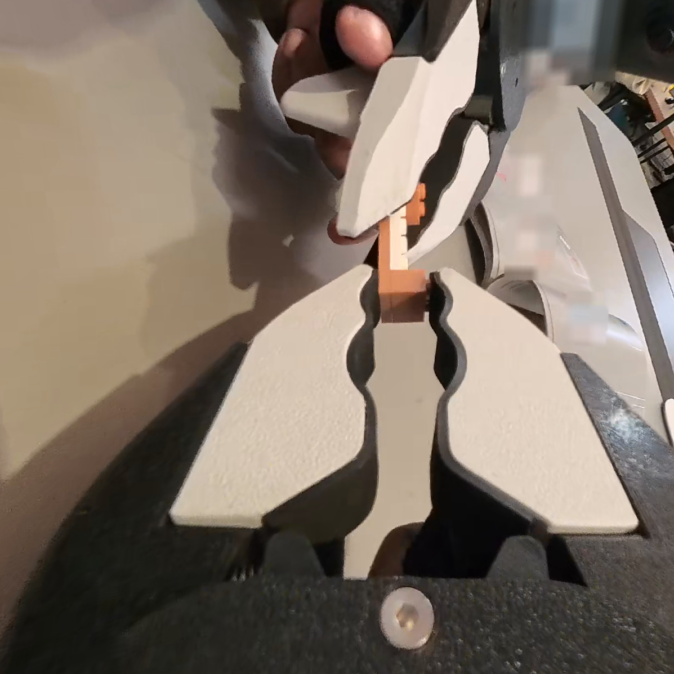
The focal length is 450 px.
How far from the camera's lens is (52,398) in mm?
151

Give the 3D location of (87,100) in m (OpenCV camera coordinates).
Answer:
(-0.096, -0.096, 0.191)

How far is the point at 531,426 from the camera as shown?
0.248ft

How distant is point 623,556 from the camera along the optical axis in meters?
0.06

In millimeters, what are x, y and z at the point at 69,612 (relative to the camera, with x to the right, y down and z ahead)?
(-30, 31, 62)

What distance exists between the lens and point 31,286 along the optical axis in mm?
159

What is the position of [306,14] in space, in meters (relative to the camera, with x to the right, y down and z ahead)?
(-0.012, -0.147, 0.198)

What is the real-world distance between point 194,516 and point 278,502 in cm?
1.1

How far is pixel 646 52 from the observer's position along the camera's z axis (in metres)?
0.15

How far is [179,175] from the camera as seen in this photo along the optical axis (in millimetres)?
201

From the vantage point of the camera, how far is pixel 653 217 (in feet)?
2.00

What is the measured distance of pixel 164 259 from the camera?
0.18m

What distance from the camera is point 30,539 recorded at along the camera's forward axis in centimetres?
13.8
